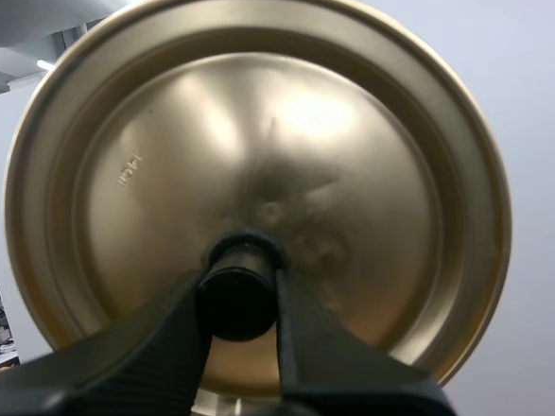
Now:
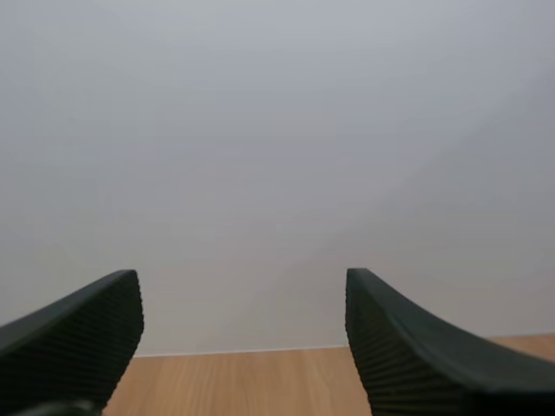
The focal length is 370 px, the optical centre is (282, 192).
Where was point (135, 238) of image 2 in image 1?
out of view
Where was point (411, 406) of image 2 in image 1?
on the gripper
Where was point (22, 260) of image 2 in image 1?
out of view
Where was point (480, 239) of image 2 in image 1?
out of view
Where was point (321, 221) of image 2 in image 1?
out of view
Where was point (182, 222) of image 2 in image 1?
out of view
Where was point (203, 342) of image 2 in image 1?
out of view
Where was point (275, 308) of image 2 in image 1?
out of view
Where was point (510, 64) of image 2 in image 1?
out of view
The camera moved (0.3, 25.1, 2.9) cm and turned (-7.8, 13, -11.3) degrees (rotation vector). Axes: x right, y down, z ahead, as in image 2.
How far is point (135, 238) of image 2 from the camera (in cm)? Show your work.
Match in image 1: out of view, so can't triangulate
Depth by eye ≈ 47.4 cm
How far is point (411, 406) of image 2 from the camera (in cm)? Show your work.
Match in image 1: it moves with the camera, so can't triangulate
Depth by eye ≈ 7.0 cm
